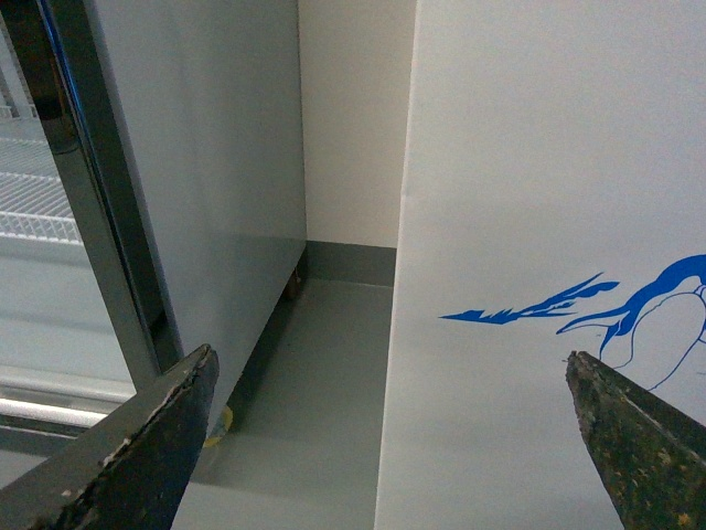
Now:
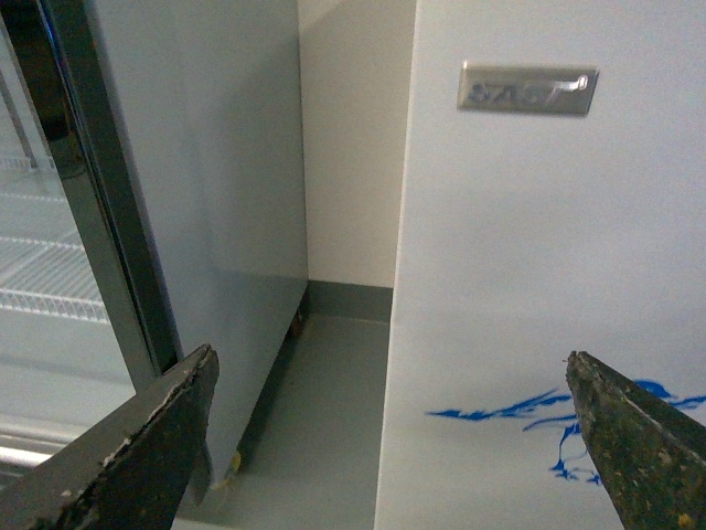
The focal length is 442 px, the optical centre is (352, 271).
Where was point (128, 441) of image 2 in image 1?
on the gripper
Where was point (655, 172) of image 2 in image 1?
[655, 175]
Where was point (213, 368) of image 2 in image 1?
on the gripper
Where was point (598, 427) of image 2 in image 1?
on the gripper
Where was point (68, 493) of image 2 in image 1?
on the gripper
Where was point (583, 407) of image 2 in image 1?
on the gripper
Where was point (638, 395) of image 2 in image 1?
on the gripper
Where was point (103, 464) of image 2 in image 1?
on the gripper
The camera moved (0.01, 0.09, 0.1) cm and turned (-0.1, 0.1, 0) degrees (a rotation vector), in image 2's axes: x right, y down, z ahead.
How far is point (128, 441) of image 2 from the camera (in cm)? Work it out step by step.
In image 1: it moves with the camera, so can't triangulate
Estimated depth: about 6.8 cm
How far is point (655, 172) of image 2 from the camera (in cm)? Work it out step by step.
In image 1: (655, 175)
Lens distortion: small
With the camera's turn undone = (655, 175) rotated by (0.1, -0.1, 0) degrees = (654, 174)
Shift in y = 174 - 172 = 2 px, too small to triangulate
Estimated depth: about 21.6 cm
